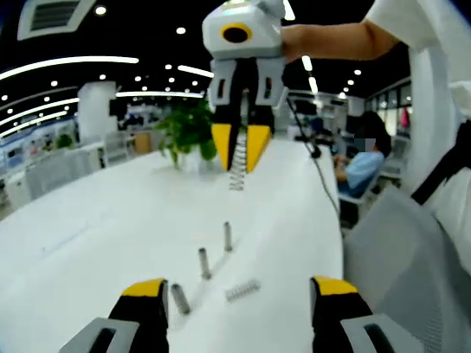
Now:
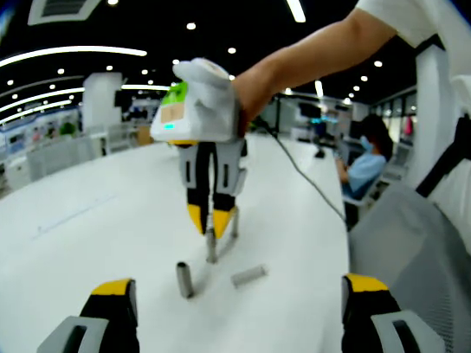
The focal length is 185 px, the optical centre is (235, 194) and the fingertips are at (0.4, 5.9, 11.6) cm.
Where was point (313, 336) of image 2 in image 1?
[303, 350]
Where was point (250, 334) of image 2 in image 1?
[242, 348]
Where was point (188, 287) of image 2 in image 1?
[184, 304]
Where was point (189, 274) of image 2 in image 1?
[182, 294]
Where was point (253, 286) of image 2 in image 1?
[245, 302]
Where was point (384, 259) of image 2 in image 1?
[379, 269]
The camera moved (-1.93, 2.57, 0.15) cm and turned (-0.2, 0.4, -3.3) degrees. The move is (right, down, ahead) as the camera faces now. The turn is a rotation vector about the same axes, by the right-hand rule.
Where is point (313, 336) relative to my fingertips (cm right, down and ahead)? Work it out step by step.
In image 1: (303, 350)
Lens distortion: too large to triangulate
Depth by eye ≈ 15.0 cm
Right of the camera ≈ 8.9 cm
Down from the camera ≈ 16.3 cm
From the fingertips = (right, down, depth) - fingertips = (8.9, 16.3, 15.0) - (0.4, 5.9, 11.6) = (8.5, 10.4, 3.4) cm
If I closed now, would that point be between the fingertips? no
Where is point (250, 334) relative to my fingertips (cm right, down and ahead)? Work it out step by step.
In image 1: (242, 348)
Lens distortion: too large to triangulate
Depth by eye ≈ 16.0 cm
Right of the camera ≈ 1.6 cm
Down from the camera ≈ 15.4 cm
From the fingertips = (right, down, depth) - fingertips = (1.6, 15.4, 16.0) - (0.4, 5.9, 11.6) = (1.2, 9.5, 4.4) cm
If I closed now, would that point be between the fingertips? no
